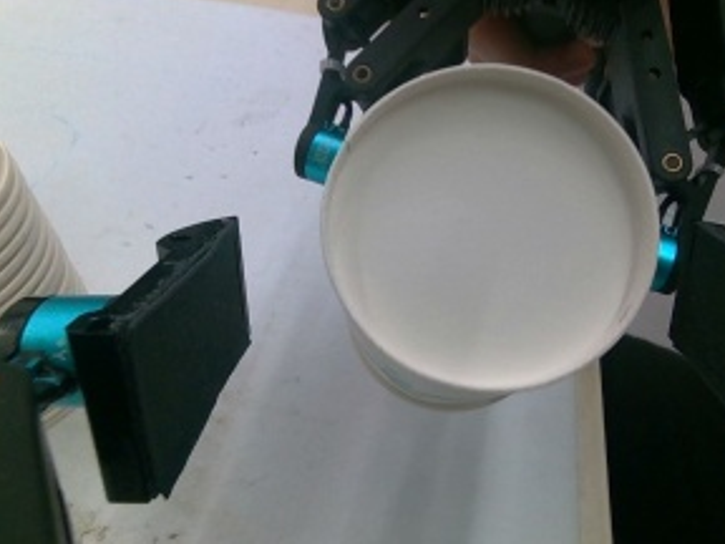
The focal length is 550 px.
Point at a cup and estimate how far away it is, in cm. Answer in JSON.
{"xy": [489, 210], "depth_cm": 9.0}
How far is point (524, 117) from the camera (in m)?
0.094
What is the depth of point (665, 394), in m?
0.361
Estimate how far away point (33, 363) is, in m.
0.071
